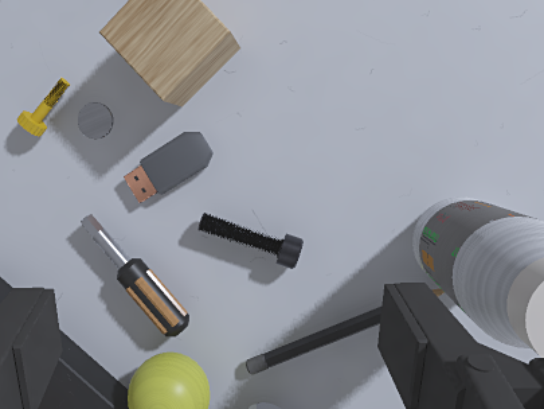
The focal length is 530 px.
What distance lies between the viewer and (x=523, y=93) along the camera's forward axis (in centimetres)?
25.3

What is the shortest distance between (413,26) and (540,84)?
62 mm

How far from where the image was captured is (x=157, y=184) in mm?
256

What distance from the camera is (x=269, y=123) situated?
26.0 cm

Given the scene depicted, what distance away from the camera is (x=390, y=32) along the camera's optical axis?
252 millimetres

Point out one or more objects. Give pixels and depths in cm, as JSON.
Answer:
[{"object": "block", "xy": [169, 38], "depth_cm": 21.7}, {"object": "plug", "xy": [169, 166], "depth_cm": 25.4}, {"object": "bottle", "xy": [531, 284], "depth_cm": 15.3}, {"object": "bolt", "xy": [255, 240], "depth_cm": 25.6}, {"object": "screwdriver", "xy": [141, 283], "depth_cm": 25.5}, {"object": "coin", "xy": [96, 120], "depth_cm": 26.1}]

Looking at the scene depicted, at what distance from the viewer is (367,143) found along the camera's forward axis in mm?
258

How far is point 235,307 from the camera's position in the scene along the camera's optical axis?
10.67 inches

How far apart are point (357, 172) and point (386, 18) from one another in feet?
0.239

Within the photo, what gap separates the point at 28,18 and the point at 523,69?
24.0 centimetres

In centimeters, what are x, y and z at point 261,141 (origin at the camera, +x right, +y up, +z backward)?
(-0.5, 3.1, -26.1)

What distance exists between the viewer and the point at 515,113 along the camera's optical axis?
0.254m

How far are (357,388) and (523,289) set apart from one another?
0.138 m

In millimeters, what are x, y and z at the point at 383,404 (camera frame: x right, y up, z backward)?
(55, -99, -273)

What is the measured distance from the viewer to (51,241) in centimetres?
27.2
